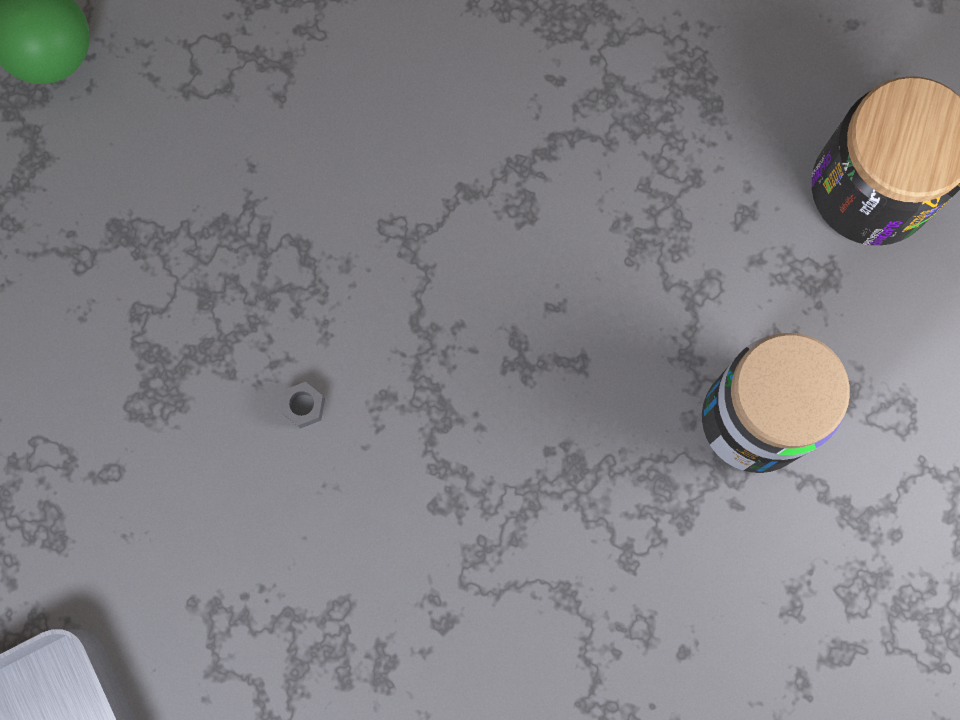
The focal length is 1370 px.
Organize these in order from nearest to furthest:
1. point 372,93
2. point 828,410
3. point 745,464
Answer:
point 828,410 < point 745,464 < point 372,93

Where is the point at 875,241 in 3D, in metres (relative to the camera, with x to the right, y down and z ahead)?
(0.264, -0.079, 0.914)

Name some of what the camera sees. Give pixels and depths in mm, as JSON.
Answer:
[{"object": "jar", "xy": [890, 161], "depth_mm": 834}, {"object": "nut", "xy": [296, 393], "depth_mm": 902}]

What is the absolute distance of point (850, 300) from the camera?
922 mm

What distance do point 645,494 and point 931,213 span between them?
256 mm

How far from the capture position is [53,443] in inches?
35.75

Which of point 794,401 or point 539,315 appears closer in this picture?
point 794,401

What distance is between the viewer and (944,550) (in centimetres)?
88.8

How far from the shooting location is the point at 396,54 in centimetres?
96.0

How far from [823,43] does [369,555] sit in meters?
0.474

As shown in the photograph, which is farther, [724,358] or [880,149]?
[724,358]

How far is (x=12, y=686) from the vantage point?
874 mm

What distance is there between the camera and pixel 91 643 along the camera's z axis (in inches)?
33.89

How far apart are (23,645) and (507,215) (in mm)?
417

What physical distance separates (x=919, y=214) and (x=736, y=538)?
23.7 centimetres

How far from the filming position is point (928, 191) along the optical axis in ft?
2.722

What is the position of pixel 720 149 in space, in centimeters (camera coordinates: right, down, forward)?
(16.6, -14.5, 94.4)

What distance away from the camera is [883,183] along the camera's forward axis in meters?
0.832
